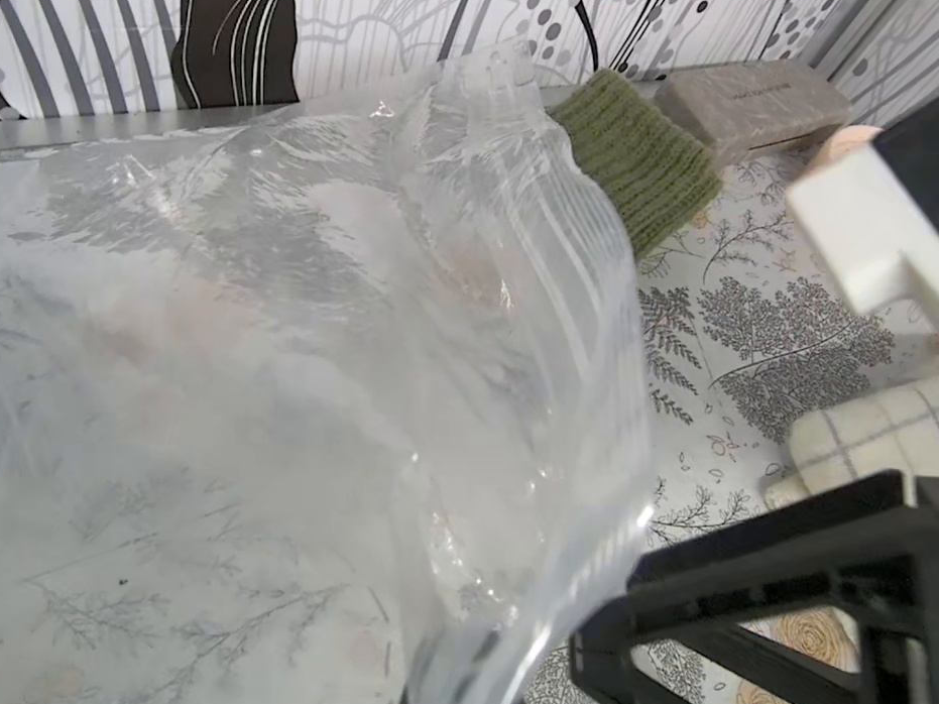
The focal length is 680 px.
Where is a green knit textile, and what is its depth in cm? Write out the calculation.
Pixel: (636, 155)
Endpoints: (591, 77), (683, 224)
Size in the image = sqrt((683 - 591)^2 + (224 - 77)^2) = 173 px
True size ≈ 10.5 cm
Distance = focal length * true size / size in the image = 680 * 10.5 / 173 = 41.3 cm
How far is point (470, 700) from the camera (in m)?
0.079
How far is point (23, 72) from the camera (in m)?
0.370
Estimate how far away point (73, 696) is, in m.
0.244
